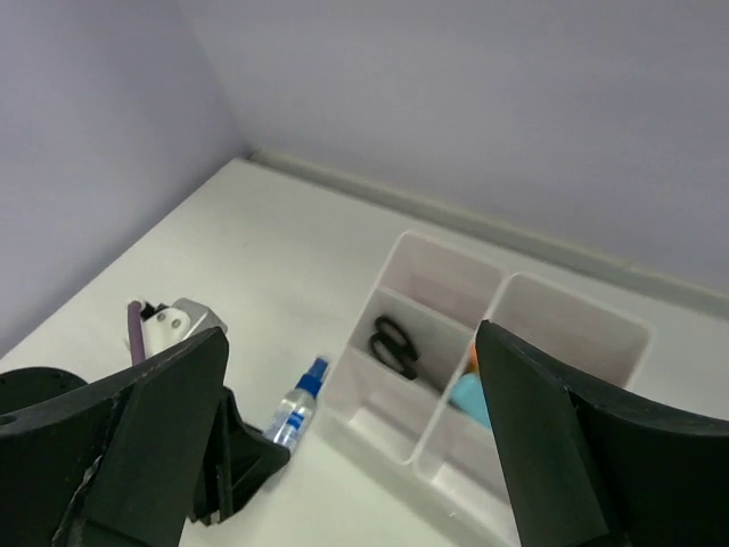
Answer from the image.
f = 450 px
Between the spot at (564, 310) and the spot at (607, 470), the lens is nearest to the spot at (607, 470).
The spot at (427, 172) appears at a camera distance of 55 centimeters.
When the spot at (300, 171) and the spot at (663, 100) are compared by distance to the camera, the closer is the spot at (663, 100).
